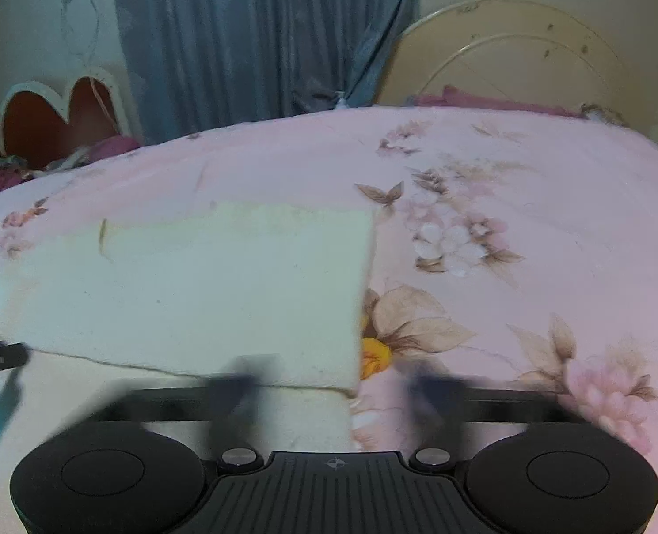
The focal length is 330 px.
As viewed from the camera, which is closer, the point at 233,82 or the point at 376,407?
the point at 376,407

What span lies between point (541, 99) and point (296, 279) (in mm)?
1818

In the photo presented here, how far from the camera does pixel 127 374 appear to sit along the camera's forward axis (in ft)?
0.56

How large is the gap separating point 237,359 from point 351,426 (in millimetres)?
74

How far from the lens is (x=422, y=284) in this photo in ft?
0.71

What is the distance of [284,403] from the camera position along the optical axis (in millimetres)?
157

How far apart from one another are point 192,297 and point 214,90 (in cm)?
140.0

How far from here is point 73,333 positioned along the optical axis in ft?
0.63

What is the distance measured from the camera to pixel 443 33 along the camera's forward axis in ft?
3.74

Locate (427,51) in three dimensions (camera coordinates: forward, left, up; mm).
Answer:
(1203, -434, 979)

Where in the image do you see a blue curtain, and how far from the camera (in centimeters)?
(257, 48), 114.2 centimeters

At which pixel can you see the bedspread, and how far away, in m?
(513,242), 0.238 m

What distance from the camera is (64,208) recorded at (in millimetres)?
344

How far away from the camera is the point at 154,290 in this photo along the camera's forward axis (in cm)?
22.2

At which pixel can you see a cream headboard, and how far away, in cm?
[513, 57], 117.3 cm

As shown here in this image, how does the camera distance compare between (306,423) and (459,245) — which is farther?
(459,245)

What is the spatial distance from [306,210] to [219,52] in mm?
1328

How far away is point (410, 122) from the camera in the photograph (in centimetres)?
41.7

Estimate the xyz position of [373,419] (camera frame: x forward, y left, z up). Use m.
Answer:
(0.149, -0.022, -0.075)

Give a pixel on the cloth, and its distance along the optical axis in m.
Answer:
(204, 295), 0.215 m

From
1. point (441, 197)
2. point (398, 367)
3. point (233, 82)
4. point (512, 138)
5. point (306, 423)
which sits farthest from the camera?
point (233, 82)
